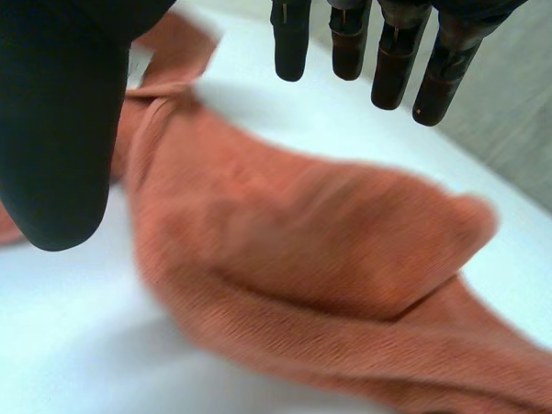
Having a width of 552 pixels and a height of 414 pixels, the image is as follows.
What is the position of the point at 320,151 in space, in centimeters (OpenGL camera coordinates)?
(5.3, 6.8, -43.8)

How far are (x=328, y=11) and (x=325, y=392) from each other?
83.8 centimetres

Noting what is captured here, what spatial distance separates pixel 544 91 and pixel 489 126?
0.088 meters

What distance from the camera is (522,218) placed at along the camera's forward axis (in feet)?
1.649

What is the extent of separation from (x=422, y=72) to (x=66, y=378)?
2.353 feet

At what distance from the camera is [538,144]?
1.834 ft

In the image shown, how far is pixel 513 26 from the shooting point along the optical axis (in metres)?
0.560

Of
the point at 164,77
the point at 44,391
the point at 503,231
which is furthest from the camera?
the point at 503,231

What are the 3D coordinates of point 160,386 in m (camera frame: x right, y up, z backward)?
(-0.053, -0.082, -0.164)

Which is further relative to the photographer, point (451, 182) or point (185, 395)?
point (451, 182)

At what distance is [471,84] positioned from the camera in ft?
2.026

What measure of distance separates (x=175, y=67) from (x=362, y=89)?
447mm

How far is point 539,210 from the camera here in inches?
21.79

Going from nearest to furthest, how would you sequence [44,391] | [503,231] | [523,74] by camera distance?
[44,391]
[503,231]
[523,74]

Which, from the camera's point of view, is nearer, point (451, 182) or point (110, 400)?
point (110, 400)

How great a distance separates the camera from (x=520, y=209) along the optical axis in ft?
1.725

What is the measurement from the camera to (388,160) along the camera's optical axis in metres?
0.482

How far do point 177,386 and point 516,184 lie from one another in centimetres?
62.2

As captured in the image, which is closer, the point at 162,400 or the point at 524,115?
the point at 162,400

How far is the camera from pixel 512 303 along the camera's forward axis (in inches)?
12.99

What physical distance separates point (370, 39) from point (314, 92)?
0.926 feet

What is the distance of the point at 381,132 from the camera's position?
0.547 m

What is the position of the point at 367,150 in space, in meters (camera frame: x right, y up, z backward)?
(0.122, 0.076, -0.480)
